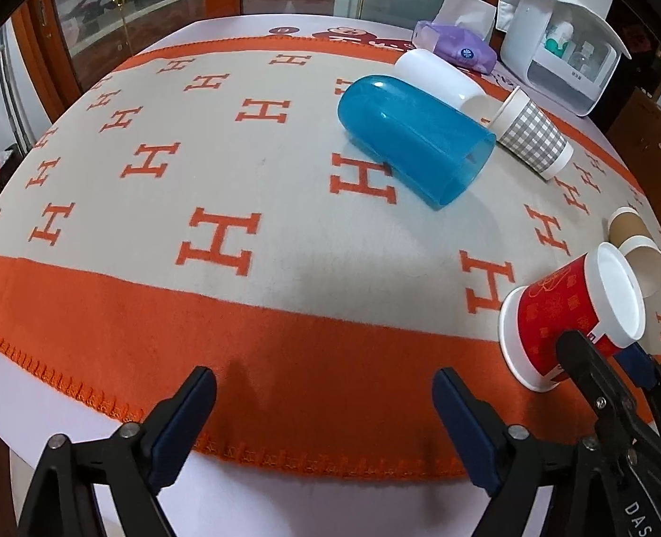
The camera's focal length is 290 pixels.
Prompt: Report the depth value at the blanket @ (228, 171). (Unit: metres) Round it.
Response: 0.19 m

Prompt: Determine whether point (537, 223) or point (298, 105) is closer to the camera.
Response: point (537, 223)

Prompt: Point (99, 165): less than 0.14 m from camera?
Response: no

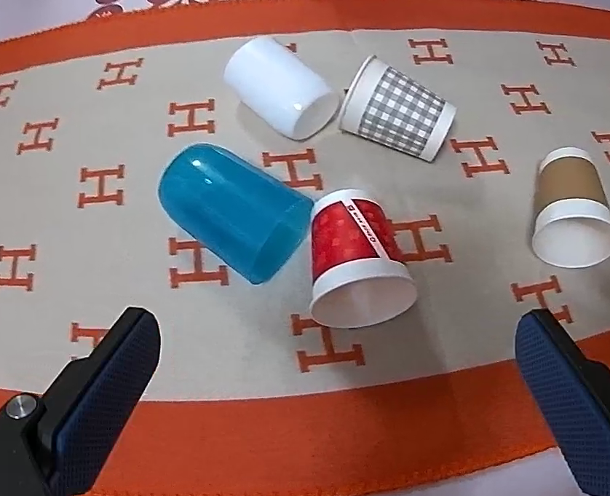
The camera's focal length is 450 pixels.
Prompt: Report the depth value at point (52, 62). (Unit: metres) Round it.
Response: 0.44 m

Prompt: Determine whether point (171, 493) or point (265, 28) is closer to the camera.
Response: point (171, 493)

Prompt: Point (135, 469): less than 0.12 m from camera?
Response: no

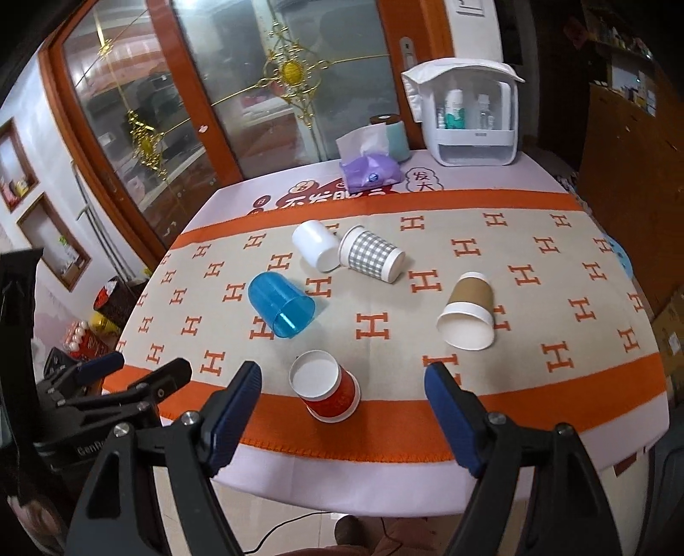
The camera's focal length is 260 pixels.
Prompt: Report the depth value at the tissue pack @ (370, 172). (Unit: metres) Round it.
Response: 0.56 m

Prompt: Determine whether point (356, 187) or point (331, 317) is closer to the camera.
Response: point (331, 317)

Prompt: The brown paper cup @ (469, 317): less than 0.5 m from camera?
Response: yes

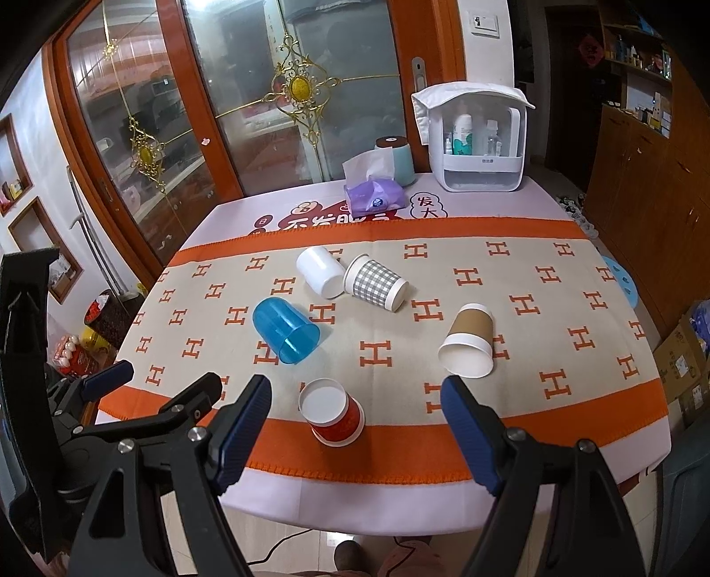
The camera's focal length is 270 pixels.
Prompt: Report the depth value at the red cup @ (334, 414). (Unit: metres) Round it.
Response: 0.26 m

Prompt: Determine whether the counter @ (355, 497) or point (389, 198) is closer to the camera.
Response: the counter @ (355, 497)

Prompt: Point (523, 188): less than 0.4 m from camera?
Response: no

